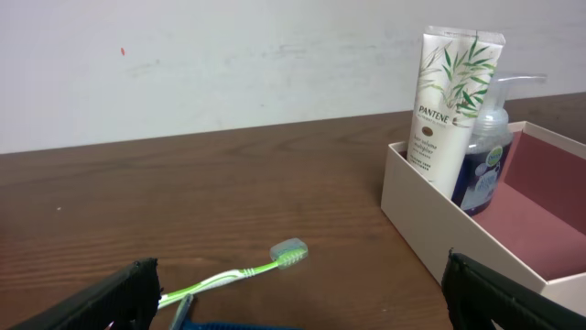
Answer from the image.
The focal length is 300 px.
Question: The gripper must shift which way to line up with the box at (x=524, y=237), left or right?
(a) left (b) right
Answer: (b)

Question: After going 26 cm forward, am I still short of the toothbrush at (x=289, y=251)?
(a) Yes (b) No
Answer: (b)

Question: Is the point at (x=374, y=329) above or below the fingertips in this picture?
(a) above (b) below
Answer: (b)

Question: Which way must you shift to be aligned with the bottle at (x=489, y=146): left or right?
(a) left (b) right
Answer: (b)

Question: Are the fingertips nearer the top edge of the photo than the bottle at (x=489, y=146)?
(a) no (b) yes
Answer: (a)

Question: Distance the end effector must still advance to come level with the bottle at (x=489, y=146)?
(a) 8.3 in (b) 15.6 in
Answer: (a)

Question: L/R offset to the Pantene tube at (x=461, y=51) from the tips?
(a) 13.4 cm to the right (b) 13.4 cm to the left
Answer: (a)

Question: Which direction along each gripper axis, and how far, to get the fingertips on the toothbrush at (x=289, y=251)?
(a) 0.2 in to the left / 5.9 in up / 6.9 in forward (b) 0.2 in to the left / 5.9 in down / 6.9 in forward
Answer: (b)

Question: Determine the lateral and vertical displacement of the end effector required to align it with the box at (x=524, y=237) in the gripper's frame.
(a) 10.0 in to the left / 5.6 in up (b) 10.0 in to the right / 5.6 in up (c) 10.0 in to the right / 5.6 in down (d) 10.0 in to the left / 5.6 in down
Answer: (c)

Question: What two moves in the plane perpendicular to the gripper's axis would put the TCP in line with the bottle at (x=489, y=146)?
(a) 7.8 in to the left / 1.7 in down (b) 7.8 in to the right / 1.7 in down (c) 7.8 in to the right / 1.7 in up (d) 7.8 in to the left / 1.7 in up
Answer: (b)

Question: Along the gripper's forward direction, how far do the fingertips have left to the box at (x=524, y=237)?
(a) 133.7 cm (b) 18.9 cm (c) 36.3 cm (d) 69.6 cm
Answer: (b)

